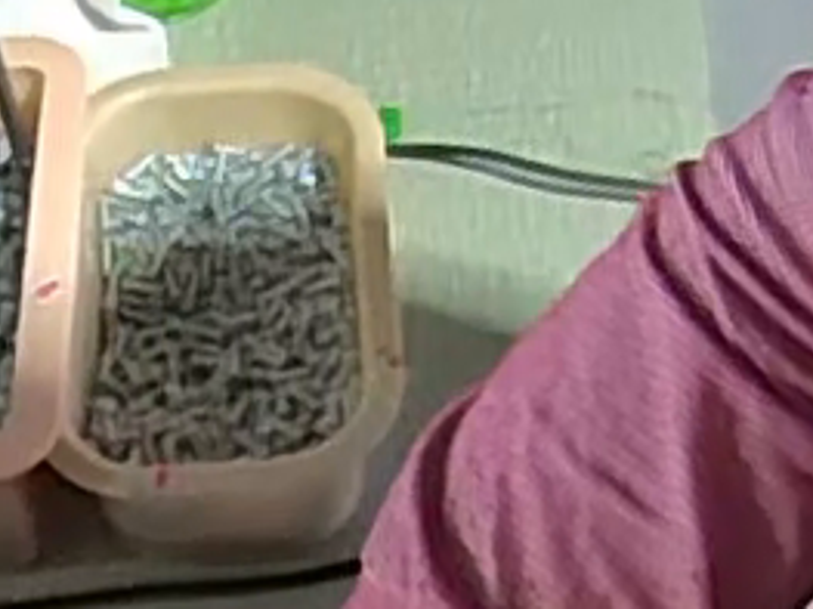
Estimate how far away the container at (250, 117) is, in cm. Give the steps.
Opposite edges: (226, 67), (226, 543)
True size ≈ 18.6 cm
Size in pixels = 543 - 67 = 476 px
Focal length ≈ 1800 px
Depth = focal length · true size / size in pixels = 1800 · 18.6 / 476 = 70.3 cm
